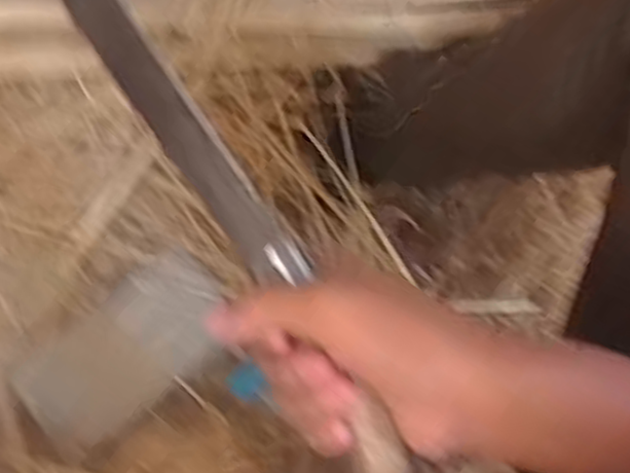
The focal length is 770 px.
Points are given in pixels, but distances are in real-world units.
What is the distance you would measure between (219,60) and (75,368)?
331mm

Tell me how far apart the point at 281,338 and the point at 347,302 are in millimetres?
40

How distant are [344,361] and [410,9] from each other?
47.8 centimetres

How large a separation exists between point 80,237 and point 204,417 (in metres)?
0.223

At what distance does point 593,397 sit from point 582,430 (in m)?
0.015

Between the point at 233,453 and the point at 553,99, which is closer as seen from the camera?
the point at 553,99

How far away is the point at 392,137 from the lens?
673mm

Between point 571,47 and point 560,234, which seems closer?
point 571,47

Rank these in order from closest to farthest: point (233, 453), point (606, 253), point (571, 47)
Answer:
point (606, 253) < point (571, 47) < point (233, 453)

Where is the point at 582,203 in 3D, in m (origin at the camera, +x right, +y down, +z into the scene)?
(0.233, -0.031, 0.718)

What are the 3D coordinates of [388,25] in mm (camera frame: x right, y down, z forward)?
(68, -200, 731)

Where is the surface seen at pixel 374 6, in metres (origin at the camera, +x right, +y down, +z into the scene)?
(0.056, -0.223, 0.745)

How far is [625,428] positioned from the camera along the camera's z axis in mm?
352

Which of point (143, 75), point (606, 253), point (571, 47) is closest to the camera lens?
point (143, 75)

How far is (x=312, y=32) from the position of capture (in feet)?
2.435

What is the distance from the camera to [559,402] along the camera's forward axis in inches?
13.64

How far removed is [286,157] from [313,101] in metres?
0.057

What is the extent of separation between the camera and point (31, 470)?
2.284 feet

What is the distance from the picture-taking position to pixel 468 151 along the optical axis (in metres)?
0.638

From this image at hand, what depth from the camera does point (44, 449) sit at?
70.2 cm

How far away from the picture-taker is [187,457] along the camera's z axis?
2.371ft

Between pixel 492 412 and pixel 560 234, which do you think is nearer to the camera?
pixel 492 412

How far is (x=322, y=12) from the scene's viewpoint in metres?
0.746
